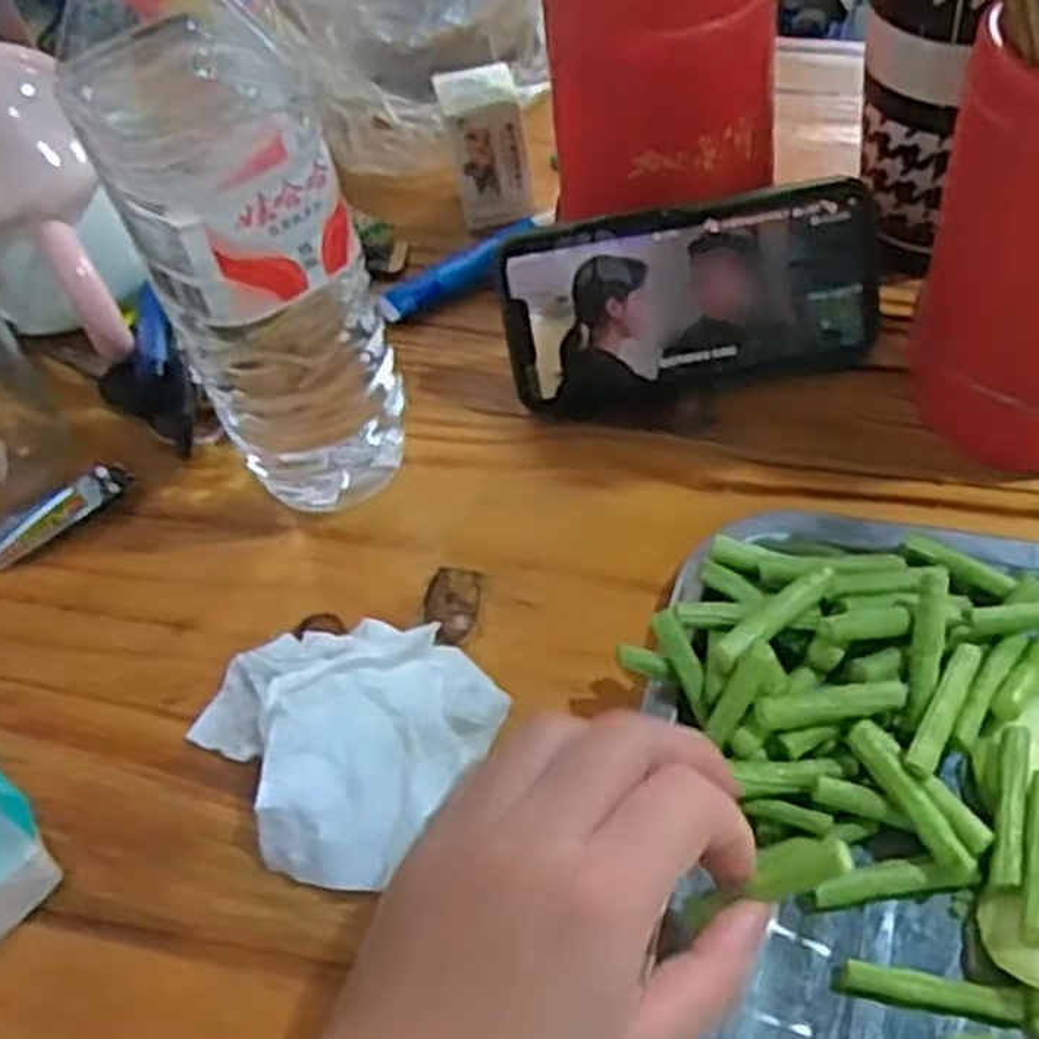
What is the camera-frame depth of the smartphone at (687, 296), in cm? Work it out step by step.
Edge pixels: (503, 329), (877, 262)
Actual size across the line of sight ~ 14.9 cm
Apparent size = sqrt((877 - 503)**2 + (329 - 262)**2) = 380 px
Focal length ~ 1140 px
Distance = focal length * actual size / apparent size = 1140 * 14.9 / 380 = 44.7 cm
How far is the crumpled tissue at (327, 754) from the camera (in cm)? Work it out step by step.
Edge pixels: (434, 625), (260, 857)
Actual size across the line of sight ~ 9.5 cm
Apparent size = sqrt((434 - 260)**2 + (857 - 625)**2) = 290 px
Distance = focal length * actual size / apparent size = 1140 * 9.5 / 290 = 37.3 cm
